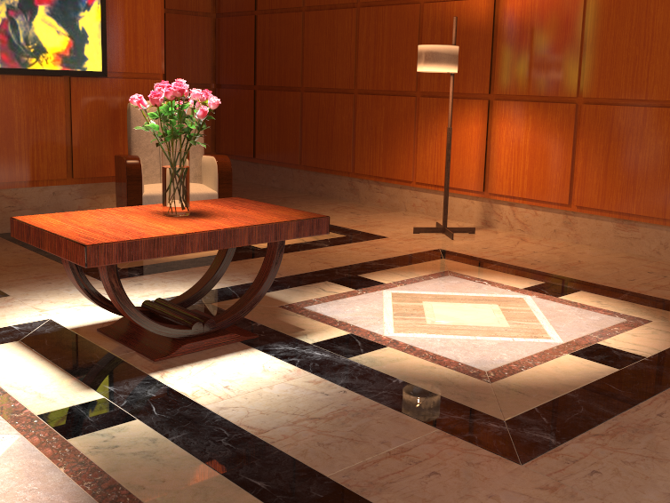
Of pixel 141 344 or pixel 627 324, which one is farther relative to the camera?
pixel 627 324

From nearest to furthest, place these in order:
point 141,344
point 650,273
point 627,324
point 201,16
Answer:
1. point 141,344
2. point 627,324
3. point 650,273
4. point 201,16

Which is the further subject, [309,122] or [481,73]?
[309,122]

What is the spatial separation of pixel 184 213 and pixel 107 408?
3.29ft

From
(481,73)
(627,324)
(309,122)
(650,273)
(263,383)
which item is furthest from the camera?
(309,122)

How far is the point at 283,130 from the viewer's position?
8.32 meters

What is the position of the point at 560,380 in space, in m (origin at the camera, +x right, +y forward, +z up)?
(0.89, 3.12, -0.51)

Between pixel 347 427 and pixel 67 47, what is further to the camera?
pixel 67 47

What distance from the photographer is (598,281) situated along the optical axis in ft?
15.6

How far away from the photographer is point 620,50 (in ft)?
17.8

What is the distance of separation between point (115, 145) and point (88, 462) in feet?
13.6

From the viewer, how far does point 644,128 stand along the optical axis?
17.6 feet

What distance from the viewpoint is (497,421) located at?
8.95 feet

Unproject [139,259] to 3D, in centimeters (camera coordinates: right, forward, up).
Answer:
(-73, 298, -3)

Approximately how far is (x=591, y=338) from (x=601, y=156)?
2369mm

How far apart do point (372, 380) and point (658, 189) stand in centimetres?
321

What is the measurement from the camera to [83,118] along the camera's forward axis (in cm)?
592

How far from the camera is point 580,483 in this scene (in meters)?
2.31

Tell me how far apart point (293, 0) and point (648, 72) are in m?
3.93

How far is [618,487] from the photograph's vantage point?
7.54 feet

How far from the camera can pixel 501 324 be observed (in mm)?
3835

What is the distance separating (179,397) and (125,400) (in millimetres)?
188

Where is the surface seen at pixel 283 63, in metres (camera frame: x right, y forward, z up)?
(-0.53, 8.19, 1.97)
